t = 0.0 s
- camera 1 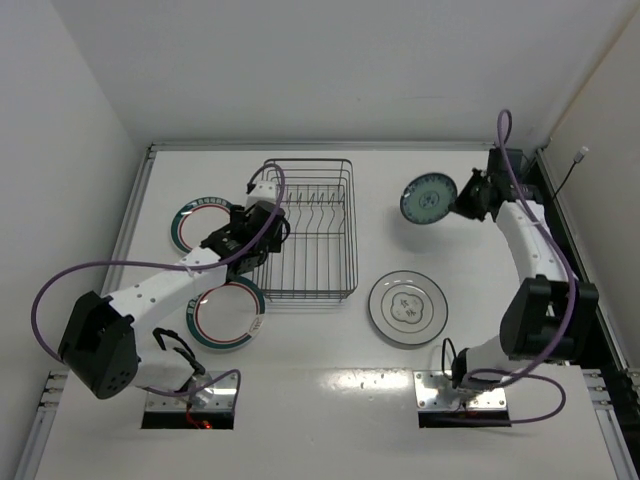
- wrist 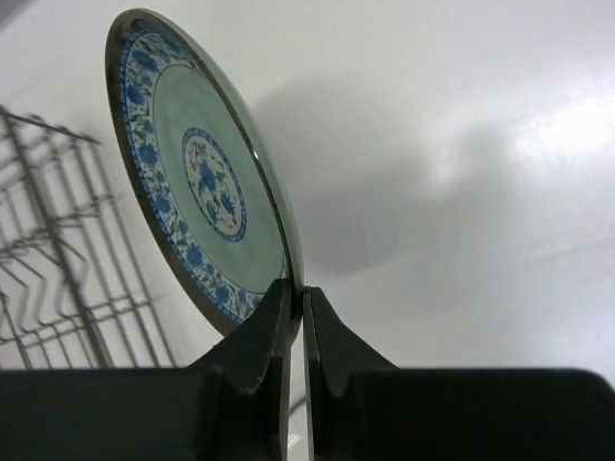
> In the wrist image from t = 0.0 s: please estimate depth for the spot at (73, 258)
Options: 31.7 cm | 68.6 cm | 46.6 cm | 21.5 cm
46.6 cm
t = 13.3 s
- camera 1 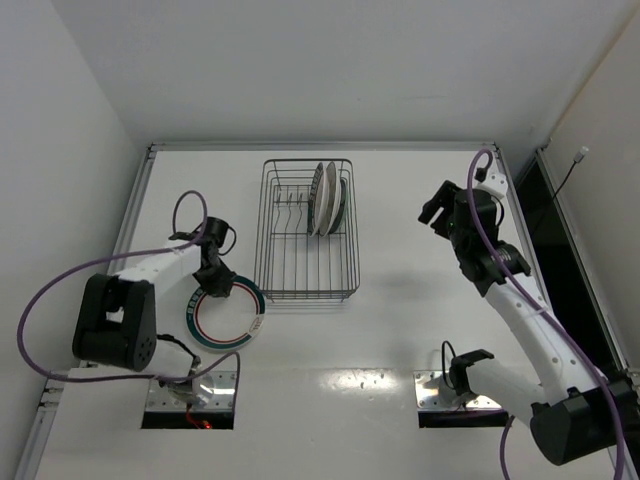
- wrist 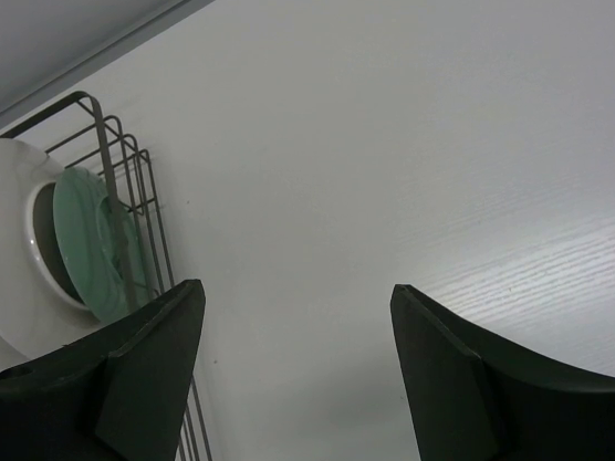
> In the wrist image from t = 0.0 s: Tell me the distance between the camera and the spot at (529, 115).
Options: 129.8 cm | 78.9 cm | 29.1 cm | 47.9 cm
29.1 cm
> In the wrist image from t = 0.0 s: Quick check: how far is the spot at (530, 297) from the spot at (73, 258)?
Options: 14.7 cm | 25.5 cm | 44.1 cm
44.1 cm
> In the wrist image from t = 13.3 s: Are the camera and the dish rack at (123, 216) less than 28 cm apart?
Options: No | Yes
No
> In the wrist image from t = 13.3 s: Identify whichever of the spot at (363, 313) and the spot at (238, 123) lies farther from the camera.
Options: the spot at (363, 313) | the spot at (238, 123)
the spot at (238, 123)
